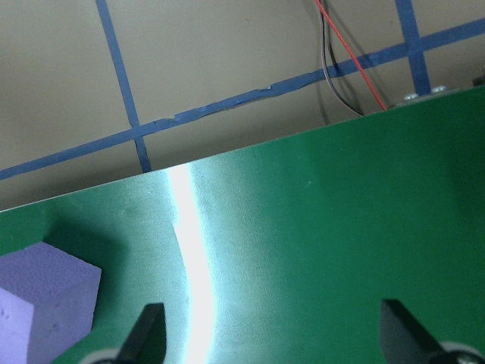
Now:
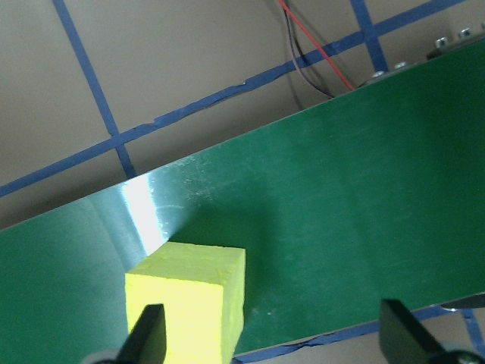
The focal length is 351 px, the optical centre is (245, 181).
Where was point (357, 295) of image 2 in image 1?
[354, 337]
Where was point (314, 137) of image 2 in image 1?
[328, 159]
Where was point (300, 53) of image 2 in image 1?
[333, 61]
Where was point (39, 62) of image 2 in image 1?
[72, 46]
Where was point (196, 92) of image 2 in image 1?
[219, 92]
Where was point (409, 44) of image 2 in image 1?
[459, 63]
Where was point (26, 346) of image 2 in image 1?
hidden
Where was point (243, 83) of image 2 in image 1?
[268, 87]
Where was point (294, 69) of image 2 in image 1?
[324, 78]
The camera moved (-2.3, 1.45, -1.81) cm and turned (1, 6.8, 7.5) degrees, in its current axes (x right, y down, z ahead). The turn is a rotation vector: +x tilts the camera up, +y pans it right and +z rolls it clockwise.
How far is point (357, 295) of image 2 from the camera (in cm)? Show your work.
Match in image 1: (354, 337)
Lens distortion: small
Without the rotation = (354, 337) rotated by (-1, -6.8, -7.5) degrees = (330, 327)
Disparity in y = 327 - 295 = 32 px
Pixels from centre = 327 - 181 = 146 px
Depth = (focal length · move down - pixels from centre · move ahead) / disparity = (351 · 1.45 - 146 · (-1.81)) / 32 = (508.95 - (-264.26)) / 32 = 773.21 / 32 = 24.2 cm
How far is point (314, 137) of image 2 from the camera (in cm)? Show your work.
Match in image 1: (328, 159)
Lens distortion: small
Without the rotation = (328, 159) rotated by (-1, -6.8, -7.5) degrees = (282, 158)
Disparity in x = 282 - 314 = -32 px
Pixels from centre = 282 - 245 = 37 px
Depth = (focal length · move right - pixels from centre · move ahead) / disparity = (351 · (-2.3) - 37 · (-1.81)) / (-32) = (-807.3 - (-66.97)) / (-32) = -740.33 / (-32) = 23.1 cm
